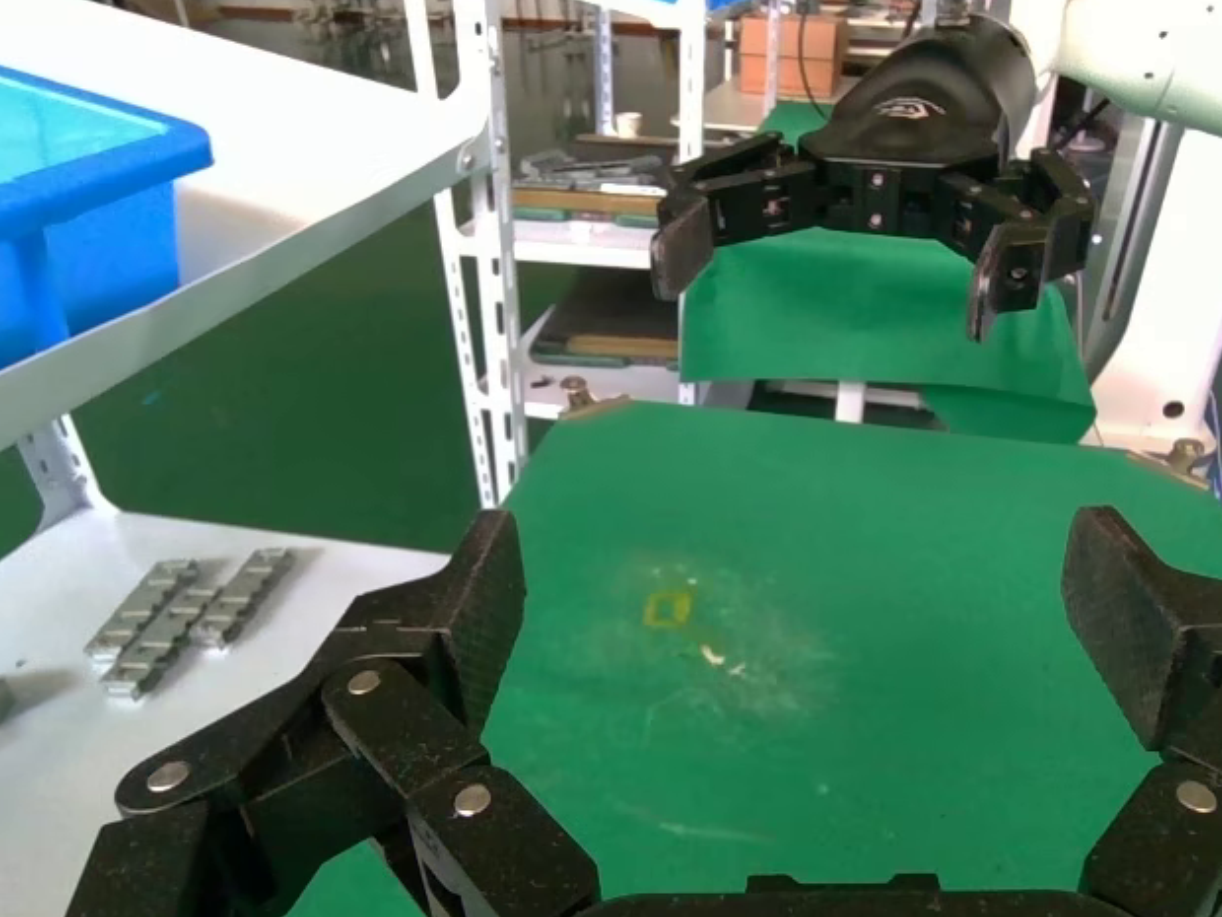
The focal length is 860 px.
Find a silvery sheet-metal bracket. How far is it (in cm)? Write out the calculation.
Location: (168, 574)
Edges: (90, 658), (185, 561)
Size in pixels = sqrt((185 - 90)^2 + (658 - 561)^2) = 136 px
Real size ≈ 11.0 cm
Distance from the camera = focal length * real size / size in pixels = 860 * 11.0 / 136 = 69.6 cm
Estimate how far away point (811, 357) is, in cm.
140.4
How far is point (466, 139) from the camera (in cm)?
59.9
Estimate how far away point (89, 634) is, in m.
0.705
